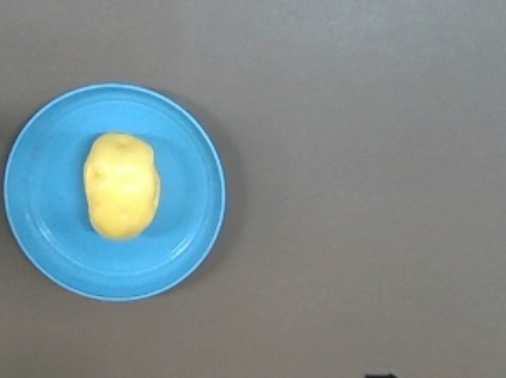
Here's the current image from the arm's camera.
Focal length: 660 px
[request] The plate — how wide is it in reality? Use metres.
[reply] 0.196
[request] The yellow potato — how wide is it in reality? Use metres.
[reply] 0.061
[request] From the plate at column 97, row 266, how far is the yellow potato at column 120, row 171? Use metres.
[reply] 0.113
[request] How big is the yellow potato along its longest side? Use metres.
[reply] 0.090
